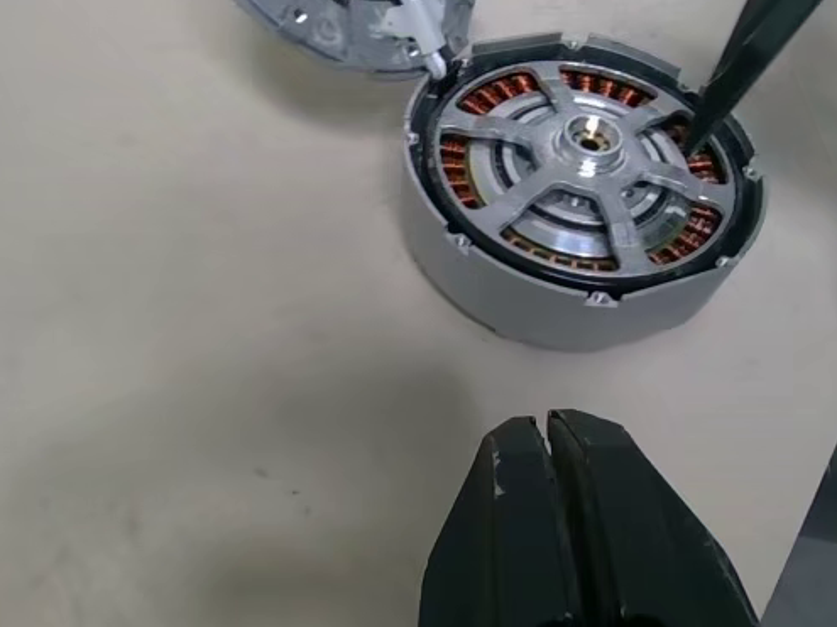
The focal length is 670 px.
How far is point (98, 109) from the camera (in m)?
0.18
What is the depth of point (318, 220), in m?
0.17
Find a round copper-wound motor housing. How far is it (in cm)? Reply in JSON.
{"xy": [563, 220], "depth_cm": 15.9}
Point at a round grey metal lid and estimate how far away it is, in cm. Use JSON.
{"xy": [388, 14], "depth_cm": 16.8}
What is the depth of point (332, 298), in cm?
16.3
